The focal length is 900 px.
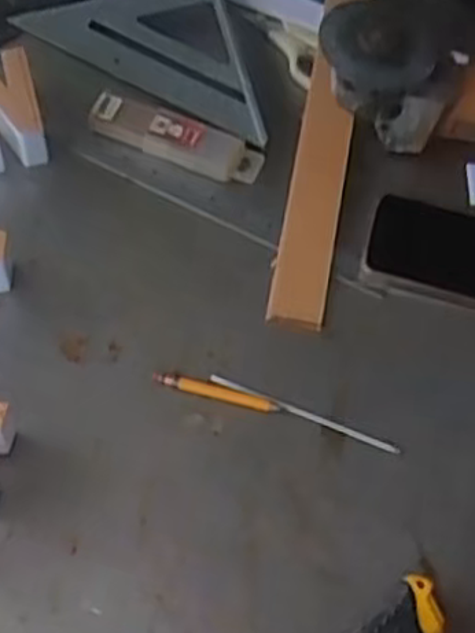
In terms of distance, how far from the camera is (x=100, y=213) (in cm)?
69.3

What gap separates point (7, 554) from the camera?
56.3cm

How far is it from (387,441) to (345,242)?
0.166 m

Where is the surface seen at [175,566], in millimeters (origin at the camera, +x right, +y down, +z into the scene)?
(-39, 158, 563)

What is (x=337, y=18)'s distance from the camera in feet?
2.232

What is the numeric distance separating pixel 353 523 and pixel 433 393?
0.116 metres

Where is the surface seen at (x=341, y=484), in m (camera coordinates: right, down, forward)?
(0.069, 0.112, 0.597)

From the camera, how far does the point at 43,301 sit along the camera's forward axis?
65.7 cm

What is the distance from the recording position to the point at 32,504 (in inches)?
22.90

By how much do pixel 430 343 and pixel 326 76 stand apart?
217 mm

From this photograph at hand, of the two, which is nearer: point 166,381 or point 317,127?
point 166,381

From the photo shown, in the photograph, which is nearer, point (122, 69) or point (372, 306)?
point (372, 306)

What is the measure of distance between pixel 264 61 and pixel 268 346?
27.5cm

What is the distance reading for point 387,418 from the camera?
62.3 centimetres

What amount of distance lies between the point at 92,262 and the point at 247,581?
26.0cm

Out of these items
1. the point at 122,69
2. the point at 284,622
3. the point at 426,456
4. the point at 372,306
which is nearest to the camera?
the point at 284,622

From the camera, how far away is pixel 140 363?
63.3 centimetres

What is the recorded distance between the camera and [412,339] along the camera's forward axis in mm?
661

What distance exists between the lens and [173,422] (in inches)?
24.14

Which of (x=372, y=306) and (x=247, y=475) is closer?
(x=247, y=475)

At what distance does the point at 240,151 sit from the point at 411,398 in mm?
244

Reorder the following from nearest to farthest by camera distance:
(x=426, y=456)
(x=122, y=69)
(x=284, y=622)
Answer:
(x=284, y=622), (x=426, y=456), (x=122, y=69)

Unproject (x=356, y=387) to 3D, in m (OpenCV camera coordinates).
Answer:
(0.084, 0.051, 0.636)
